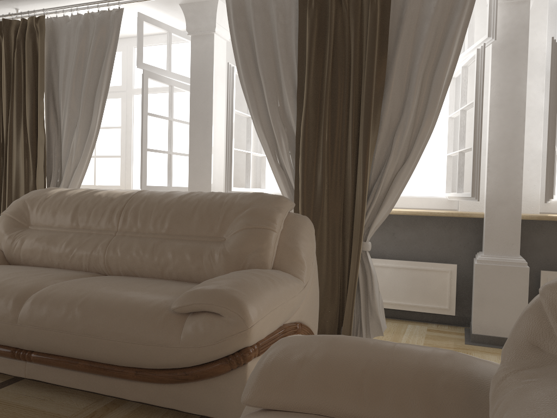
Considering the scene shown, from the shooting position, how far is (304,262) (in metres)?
2.32

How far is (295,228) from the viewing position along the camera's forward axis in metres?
2.42

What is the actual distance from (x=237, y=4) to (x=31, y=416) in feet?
8.49

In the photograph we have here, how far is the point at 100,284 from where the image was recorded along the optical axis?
210 centimetres

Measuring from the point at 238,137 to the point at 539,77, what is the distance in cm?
221

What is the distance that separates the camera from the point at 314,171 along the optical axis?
2.88 metres

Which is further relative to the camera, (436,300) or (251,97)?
(436,300)

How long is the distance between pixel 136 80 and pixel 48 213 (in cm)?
210

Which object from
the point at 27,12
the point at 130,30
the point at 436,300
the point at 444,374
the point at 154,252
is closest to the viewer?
the point at 444,374

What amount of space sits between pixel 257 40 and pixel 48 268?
72.3 inches

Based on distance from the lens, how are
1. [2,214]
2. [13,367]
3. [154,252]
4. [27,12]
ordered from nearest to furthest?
[13,367] → [154,252] → [2,214] → [27,12]

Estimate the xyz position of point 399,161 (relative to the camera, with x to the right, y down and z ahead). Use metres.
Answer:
(0.71, -0.28, 2.83)

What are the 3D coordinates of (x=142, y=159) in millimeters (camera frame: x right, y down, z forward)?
(-1016, -373, 3612)

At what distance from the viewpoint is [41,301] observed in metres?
2.00

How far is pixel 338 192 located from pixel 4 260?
197 cm

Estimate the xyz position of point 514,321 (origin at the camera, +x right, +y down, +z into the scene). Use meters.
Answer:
(1.42, 0.67, 2.89)

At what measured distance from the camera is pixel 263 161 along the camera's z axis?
3.96 m

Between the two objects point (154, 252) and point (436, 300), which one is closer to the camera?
point (154, 252)

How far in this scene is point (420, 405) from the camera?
90 centimetres

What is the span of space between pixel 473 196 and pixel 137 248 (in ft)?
6.31

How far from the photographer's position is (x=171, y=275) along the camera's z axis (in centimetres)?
237

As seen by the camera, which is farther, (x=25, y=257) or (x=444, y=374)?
(x=25, y=257)

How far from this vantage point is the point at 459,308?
3.39 metres
